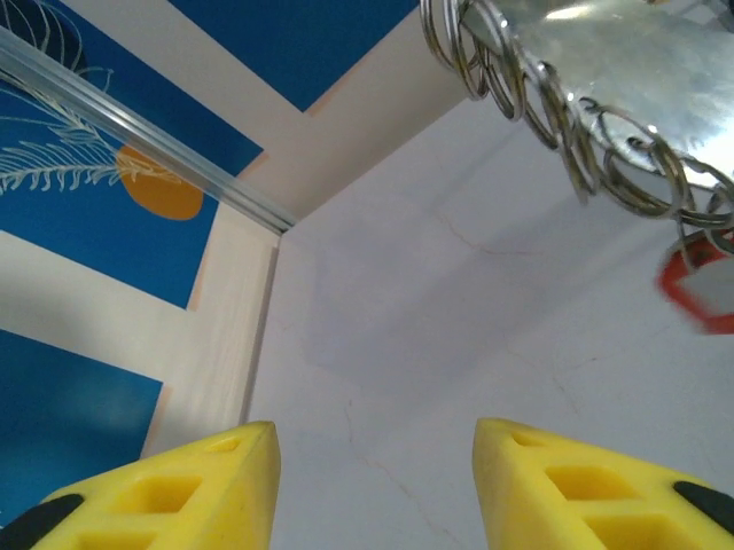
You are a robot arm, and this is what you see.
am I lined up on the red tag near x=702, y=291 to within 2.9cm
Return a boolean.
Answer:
false
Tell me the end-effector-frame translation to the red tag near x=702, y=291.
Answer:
right: 6.3cm, then up: 3.2cm, then forward: 0.8cm
